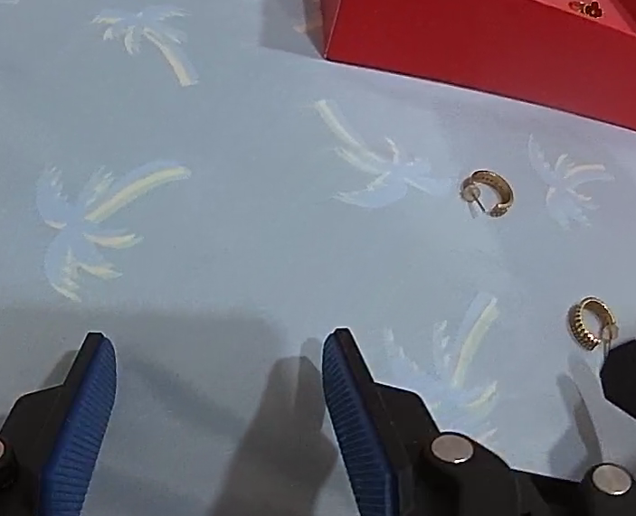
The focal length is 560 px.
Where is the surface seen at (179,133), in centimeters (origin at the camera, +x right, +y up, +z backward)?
(-4.3, 3.9, -16.9)

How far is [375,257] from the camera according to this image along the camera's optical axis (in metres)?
0.161

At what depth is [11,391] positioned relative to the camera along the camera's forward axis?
0.369 ft

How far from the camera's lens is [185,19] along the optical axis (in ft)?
0.672

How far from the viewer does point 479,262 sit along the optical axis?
170mm

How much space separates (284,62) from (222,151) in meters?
0.055

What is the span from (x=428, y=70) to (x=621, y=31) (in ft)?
0.285

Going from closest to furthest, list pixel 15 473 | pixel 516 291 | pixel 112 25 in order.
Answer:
pixel 15 473 → pixel 516 291 → pixel 112 25

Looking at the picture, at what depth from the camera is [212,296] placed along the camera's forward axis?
0.141 meters

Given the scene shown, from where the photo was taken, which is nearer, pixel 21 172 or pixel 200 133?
pixel 21 172

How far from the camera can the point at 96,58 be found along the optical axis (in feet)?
0.590

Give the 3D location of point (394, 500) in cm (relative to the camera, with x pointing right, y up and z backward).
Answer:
(1.2, -3.6, -7.7)

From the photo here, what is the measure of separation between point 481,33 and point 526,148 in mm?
48

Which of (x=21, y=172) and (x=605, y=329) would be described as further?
(x=605, y=329)

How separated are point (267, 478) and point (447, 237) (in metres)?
0.092

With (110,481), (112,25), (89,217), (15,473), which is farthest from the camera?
(112,25)

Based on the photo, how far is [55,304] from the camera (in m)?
0.127

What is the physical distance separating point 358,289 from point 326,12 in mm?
125

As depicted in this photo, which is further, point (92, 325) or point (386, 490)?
point (92, 325)

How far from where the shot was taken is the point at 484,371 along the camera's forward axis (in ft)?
0.488

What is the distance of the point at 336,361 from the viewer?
11.4cm

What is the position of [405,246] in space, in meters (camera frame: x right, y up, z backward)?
(0.026, 0.003, -0.166)

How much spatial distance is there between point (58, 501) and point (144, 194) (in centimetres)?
9.9
